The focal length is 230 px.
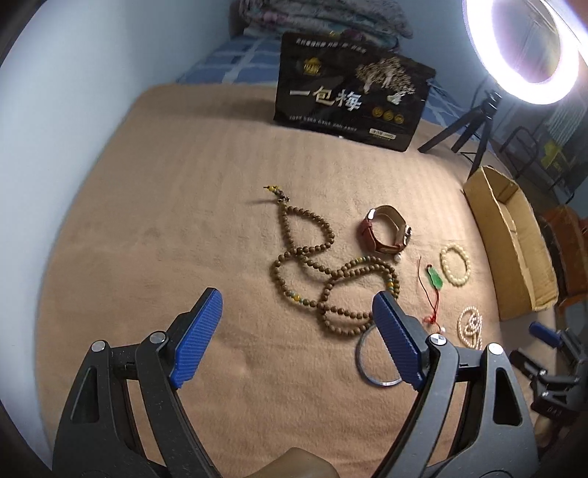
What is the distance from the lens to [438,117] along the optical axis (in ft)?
1.673

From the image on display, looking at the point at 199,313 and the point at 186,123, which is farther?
the point at 186,123

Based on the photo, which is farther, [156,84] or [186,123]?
[156,84]

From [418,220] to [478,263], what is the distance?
0.128 m

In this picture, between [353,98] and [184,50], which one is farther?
[184,50]

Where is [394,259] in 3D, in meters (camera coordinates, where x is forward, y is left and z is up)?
(0.243, -0.115, -0.031)

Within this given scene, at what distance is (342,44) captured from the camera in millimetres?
228

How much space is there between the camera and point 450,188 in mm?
329

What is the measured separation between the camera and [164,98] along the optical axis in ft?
1.100

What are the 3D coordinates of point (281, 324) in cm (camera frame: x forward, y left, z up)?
(19.4, 1.2, -8.4)

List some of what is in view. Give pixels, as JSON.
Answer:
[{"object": "ring light", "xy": [529, 48]}, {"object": "blue bangle", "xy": [368, 364]}]

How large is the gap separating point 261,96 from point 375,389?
479 millimetres

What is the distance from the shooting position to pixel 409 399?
0.537 feet

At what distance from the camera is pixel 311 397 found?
16.3 centimetres

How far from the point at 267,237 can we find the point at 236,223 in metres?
0.037

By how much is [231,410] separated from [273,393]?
0.141ft

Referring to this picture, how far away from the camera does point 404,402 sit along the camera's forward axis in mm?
162

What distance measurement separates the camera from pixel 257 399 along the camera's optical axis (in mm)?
157
